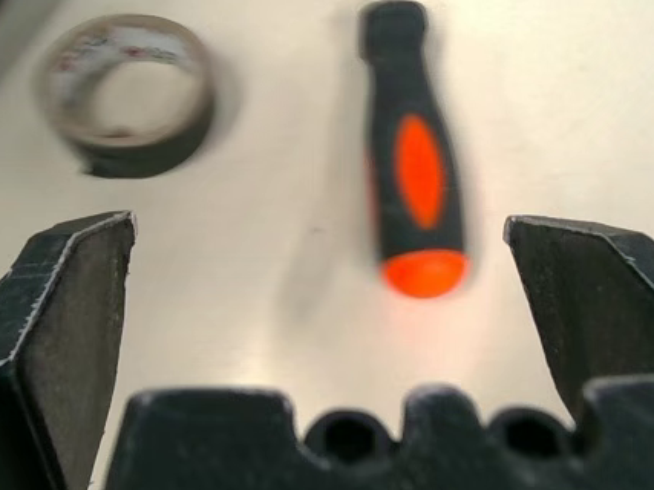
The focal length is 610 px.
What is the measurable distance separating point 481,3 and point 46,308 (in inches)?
7.03

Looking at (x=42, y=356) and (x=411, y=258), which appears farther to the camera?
(x=411, y=258)

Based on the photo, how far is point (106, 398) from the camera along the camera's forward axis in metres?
0.08

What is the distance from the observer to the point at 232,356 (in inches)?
6.26

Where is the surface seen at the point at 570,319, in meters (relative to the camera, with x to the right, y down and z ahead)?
(0.035, 0.010, 0.090)

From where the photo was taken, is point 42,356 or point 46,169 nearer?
point 42,356

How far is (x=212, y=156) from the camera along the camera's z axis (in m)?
0.18

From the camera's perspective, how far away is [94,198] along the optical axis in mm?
173

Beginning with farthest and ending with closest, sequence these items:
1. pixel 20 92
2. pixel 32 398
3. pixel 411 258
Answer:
1. pixel 20 92
2. pixel 411 258
3. pixel 32 398

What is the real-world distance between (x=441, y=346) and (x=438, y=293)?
1.4cm

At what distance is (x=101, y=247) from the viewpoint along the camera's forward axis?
85mm

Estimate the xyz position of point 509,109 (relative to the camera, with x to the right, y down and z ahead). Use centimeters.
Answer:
(5.4, -4.1, 18.5)

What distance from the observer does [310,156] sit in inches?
7.07

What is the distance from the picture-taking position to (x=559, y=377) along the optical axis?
0.09 metres

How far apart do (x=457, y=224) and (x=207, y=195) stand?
7.0 centimetres

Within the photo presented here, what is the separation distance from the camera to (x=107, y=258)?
8.8cm

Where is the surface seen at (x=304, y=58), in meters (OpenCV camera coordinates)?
(-0.007, -0.059, 0.191)

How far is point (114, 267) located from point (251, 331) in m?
0.07

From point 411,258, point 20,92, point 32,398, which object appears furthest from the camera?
point 20,92

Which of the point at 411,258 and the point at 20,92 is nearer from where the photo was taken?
the point at 411,258

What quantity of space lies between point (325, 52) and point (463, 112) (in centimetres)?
4.7

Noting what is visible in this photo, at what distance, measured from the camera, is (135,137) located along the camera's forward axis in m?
0.17
